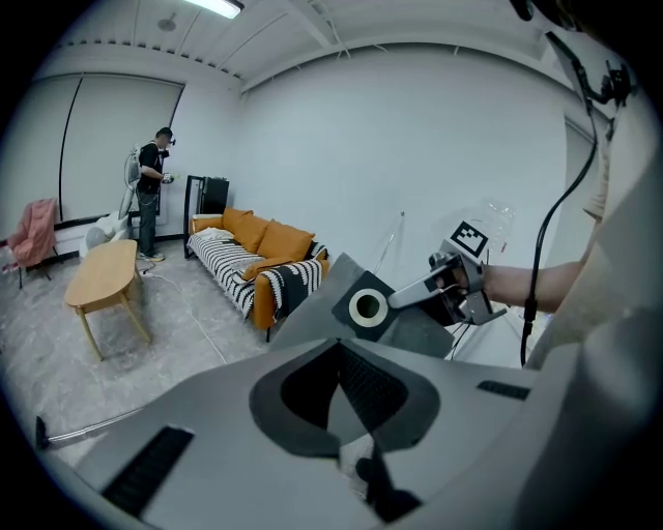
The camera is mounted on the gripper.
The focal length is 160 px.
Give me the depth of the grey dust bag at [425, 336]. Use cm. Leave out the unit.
19.4

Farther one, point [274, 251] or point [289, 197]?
point [289, 197]

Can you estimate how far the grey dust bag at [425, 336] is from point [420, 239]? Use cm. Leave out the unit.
98.3

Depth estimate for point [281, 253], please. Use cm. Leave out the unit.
126.9

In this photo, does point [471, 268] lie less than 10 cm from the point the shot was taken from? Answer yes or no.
no

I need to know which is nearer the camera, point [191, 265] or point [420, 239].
point [420, 239]

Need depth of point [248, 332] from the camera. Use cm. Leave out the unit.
104.3

